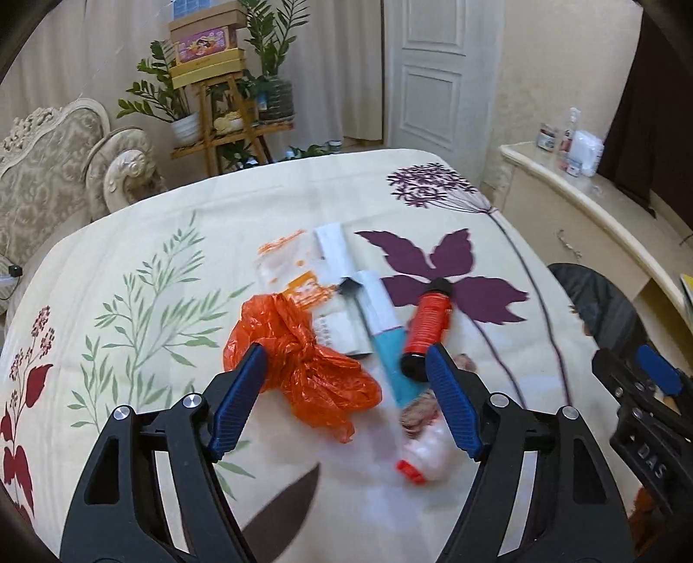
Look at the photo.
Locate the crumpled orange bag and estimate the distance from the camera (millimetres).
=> 302,359, 120 mm
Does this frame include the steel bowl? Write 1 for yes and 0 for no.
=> 0
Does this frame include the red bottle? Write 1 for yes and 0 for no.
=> 1
